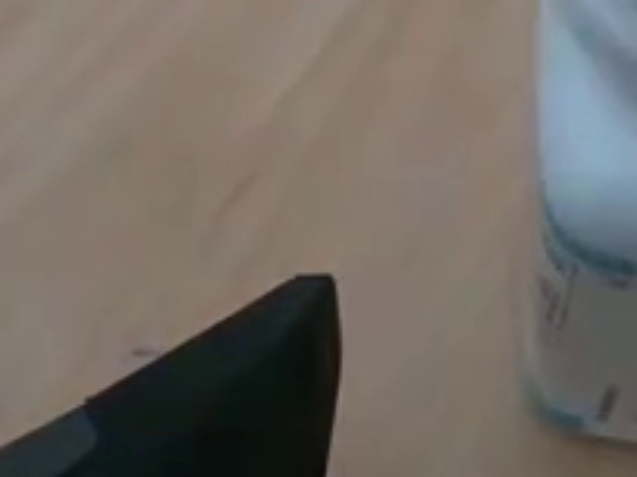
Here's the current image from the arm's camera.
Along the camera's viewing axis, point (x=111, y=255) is 14.9cm out.
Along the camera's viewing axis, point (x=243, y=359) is 8.6cm out.
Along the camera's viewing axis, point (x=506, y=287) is 14.0cm out.
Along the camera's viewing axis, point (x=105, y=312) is 14.5cm out.
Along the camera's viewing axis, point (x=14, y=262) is 15.1cm out.
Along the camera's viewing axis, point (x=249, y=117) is 15.7cm out.
